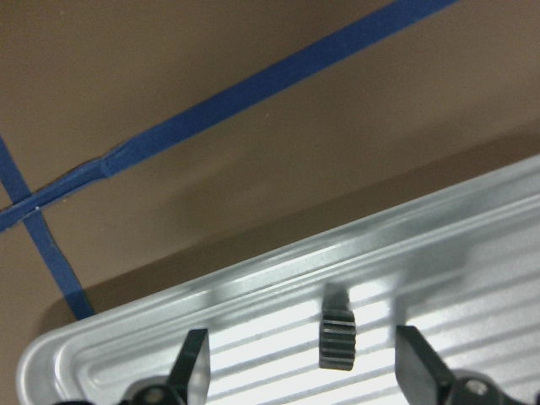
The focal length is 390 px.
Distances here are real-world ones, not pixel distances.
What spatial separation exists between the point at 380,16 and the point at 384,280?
0.097 meters

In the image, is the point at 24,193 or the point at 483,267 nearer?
the point at 483,267

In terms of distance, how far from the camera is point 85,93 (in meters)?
0.156

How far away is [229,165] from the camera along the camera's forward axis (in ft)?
0.503

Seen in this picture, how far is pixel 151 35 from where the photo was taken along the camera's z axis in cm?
15.0

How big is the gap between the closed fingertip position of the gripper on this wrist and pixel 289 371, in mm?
12

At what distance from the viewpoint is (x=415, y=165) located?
145mm

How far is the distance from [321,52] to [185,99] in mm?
55

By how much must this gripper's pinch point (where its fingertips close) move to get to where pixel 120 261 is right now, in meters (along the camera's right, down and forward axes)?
(-0.076, -0.034, 0.005)

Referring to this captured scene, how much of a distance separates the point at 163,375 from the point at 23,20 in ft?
0.516

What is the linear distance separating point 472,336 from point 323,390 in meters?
0.063

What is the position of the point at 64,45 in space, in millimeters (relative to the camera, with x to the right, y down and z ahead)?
(-84, -61, 154)

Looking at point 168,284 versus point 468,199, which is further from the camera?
point 168,284

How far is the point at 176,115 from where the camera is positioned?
0.499 ft

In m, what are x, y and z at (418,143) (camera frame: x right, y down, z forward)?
(0.053, -0.021, 0.144)

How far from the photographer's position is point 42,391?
0.170 meters

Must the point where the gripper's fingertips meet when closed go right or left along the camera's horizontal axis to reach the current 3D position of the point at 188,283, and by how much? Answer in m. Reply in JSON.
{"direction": "left", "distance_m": 0.045}

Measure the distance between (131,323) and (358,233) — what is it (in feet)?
0.333

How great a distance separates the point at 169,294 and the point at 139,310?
0.062ft

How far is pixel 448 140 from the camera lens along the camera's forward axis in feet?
0.467

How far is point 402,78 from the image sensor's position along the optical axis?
14.1 cm

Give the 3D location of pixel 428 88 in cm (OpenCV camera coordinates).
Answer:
(5.5, -4.0, 14.0)

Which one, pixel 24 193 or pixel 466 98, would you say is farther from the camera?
pixel 24 193

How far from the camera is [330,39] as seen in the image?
14.2 cm
